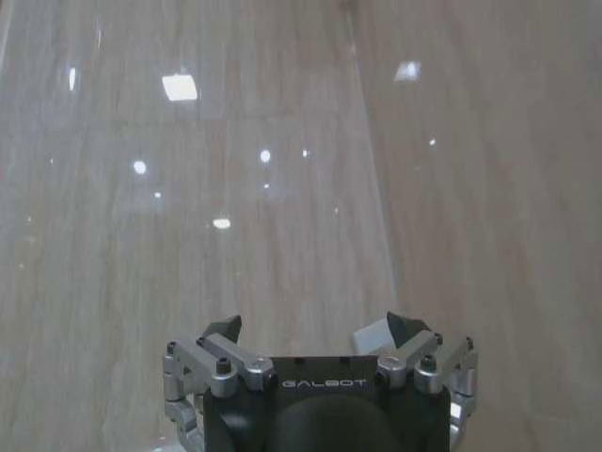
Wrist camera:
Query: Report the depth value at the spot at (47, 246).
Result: 71.7 centimeters
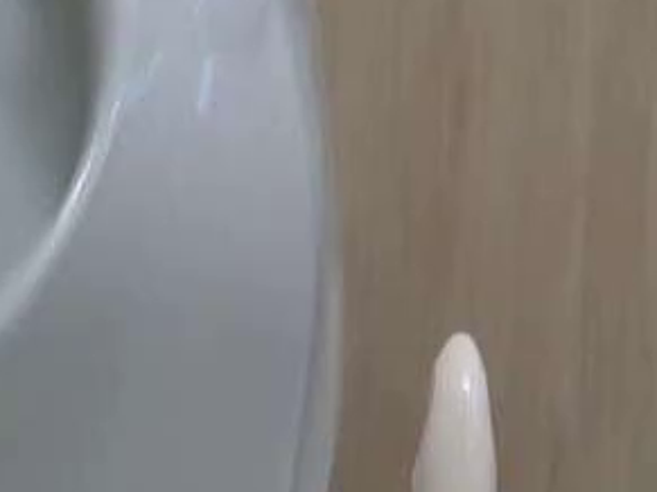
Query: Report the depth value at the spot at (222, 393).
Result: 26.1 centimeters
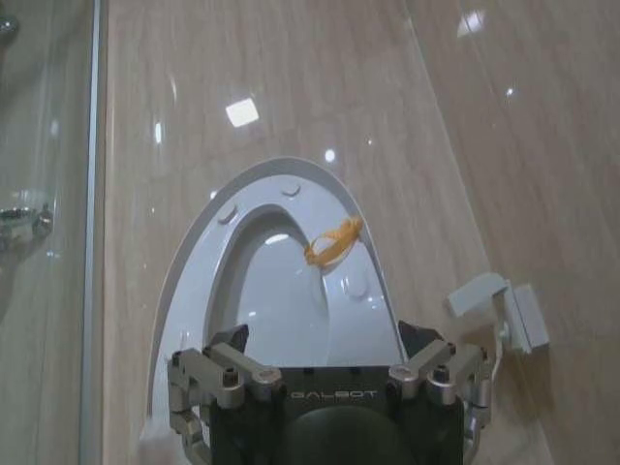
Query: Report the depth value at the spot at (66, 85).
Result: 111.0 centimeters
